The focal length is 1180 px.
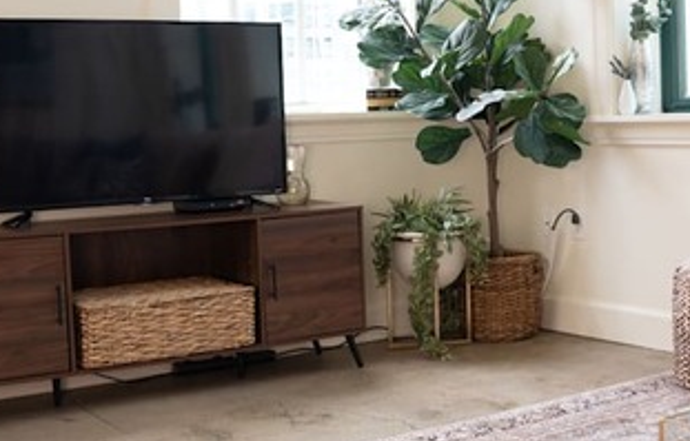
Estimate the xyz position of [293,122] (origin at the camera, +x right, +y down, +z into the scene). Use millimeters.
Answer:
(-202, -392, 4774)

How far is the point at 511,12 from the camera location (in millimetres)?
5185

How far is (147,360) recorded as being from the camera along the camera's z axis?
4.08 metres

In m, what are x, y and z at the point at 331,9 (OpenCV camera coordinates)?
(-0.06, -0.92, 5.18)

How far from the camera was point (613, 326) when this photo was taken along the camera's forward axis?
4768 millimetres

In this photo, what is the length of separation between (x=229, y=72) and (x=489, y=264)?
1.33m

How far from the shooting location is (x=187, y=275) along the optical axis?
4567 mm

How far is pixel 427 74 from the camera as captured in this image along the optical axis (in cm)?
470

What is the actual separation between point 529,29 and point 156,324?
1970mm

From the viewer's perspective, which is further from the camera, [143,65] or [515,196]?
[515,196]

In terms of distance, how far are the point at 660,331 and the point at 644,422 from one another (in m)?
1.14

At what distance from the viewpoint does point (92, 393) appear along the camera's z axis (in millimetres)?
4354

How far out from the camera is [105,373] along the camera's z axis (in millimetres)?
4247

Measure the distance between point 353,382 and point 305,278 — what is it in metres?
0.42

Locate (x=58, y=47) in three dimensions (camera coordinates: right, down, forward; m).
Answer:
(-0.96, -0.58, 4.08)

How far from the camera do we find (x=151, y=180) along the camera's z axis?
168 inches

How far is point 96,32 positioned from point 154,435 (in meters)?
1.40

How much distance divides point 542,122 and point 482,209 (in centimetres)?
75

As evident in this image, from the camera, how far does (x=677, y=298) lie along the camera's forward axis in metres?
3.93

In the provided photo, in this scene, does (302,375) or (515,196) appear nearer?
(302,375)
